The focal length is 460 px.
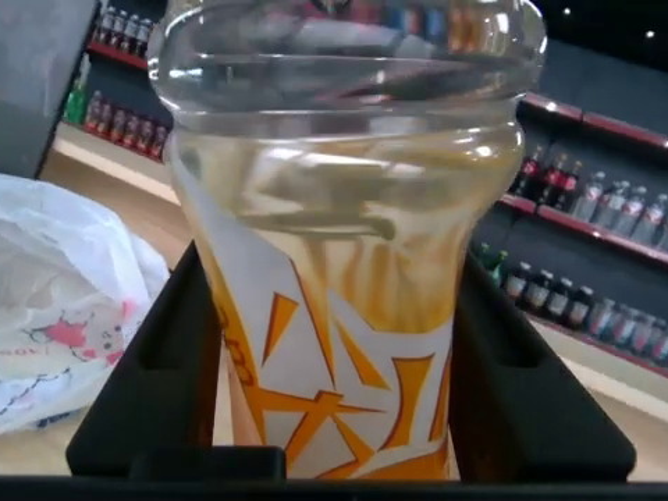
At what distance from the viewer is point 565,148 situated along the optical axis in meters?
1.91

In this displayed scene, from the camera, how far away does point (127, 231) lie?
501 millimetres

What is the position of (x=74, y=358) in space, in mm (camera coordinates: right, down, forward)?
(-275, 114, 454)

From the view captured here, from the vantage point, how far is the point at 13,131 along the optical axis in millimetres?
583

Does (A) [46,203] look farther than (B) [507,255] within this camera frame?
No

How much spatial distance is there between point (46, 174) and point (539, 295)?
5.737 feet

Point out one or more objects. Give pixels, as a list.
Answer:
- plastic jar (343, 209)

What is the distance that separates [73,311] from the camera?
505 millimetres

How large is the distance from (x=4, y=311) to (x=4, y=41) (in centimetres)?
38.4

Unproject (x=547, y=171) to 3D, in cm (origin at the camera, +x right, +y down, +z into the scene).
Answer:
(82.5, -30.7, 186.9)

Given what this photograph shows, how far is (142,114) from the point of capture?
2.09 metres

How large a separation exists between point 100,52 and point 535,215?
212.5 centimetres

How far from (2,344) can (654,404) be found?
2.205 ft

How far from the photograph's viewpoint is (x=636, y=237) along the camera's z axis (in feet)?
6.02

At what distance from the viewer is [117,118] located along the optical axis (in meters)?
2.09

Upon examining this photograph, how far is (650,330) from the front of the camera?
6.166ft

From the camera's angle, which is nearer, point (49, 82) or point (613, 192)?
point (49, 82)

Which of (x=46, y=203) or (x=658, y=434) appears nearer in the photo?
(x=46, y=203)
